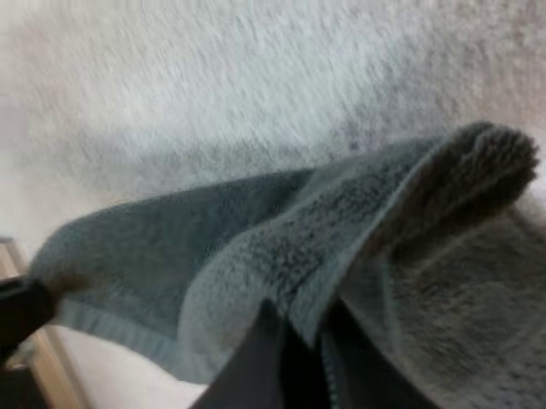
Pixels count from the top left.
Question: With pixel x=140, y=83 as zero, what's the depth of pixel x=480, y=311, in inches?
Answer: -4.2

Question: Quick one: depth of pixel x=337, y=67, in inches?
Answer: 9.2

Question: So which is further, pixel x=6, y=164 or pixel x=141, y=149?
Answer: pixel x=6, y=164

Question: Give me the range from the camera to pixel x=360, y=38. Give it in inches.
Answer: 8.8

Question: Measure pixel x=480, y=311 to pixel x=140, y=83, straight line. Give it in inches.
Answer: 9.1

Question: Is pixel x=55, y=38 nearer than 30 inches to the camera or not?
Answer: yep

